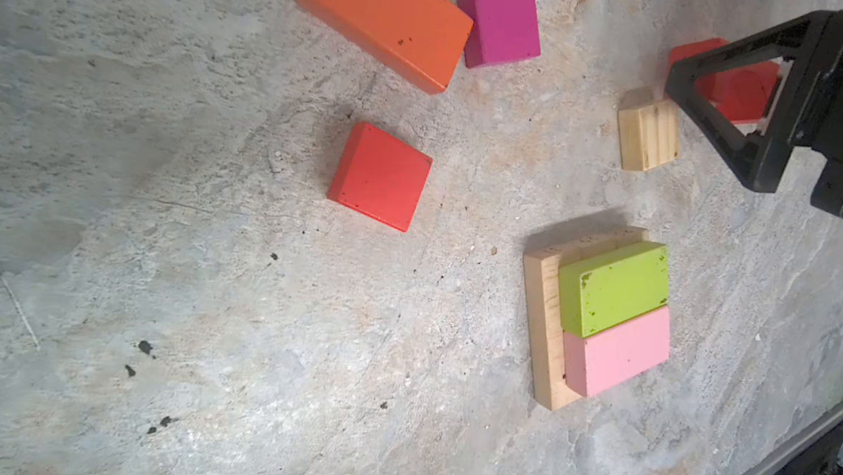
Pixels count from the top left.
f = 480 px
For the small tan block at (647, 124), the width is 3.2cm.
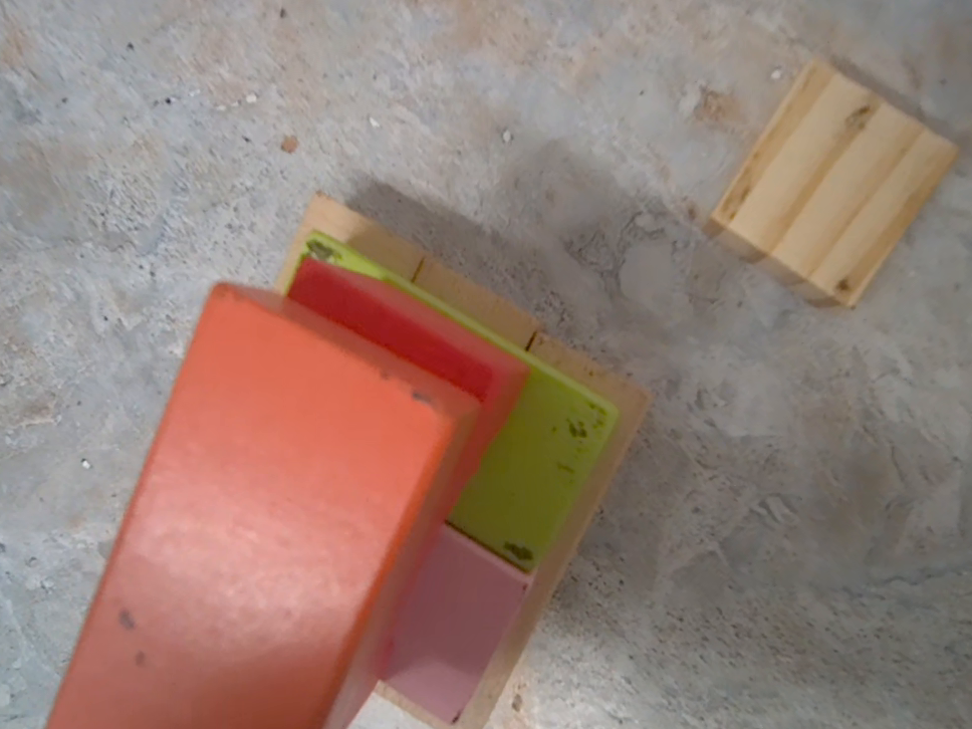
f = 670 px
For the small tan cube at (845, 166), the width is 2.9cm.
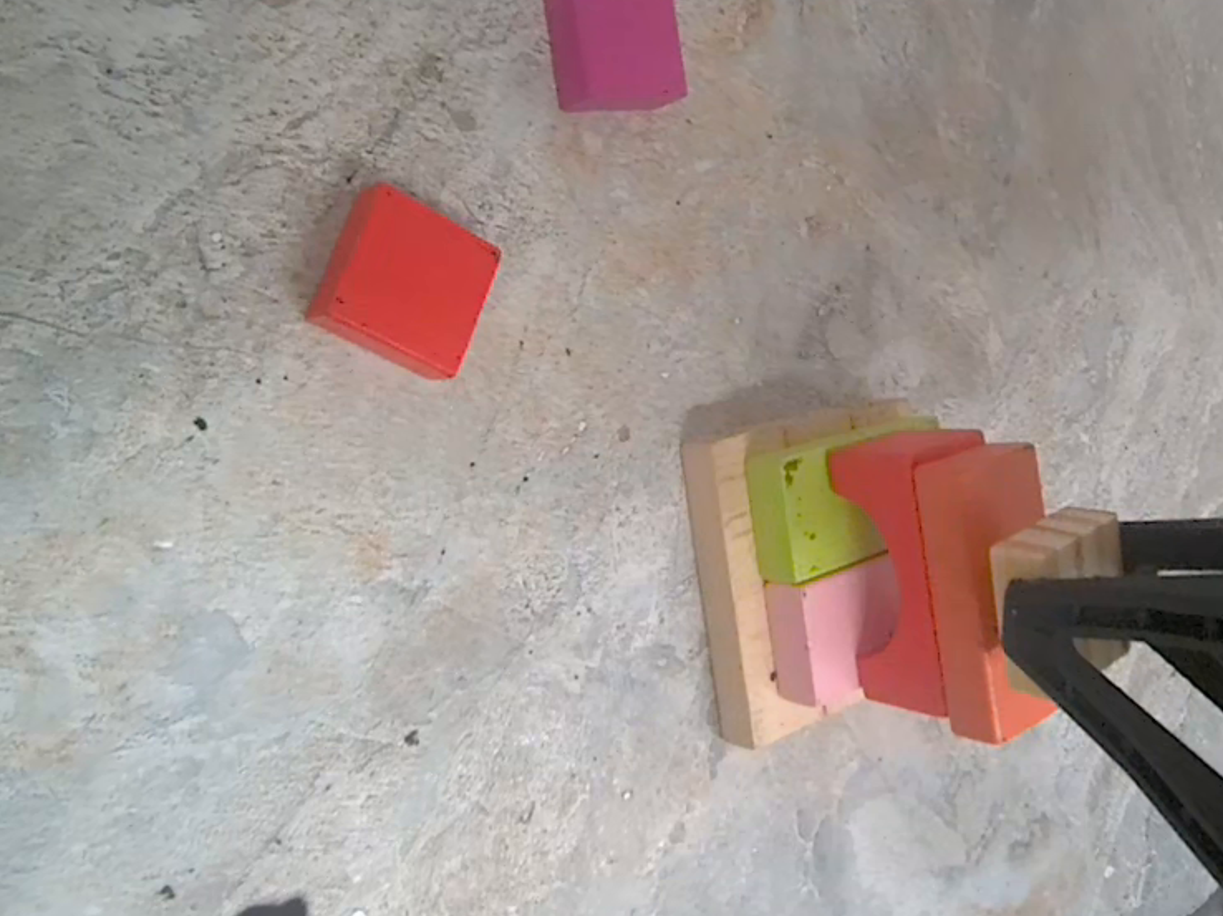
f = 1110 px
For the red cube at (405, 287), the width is 3.2cm.
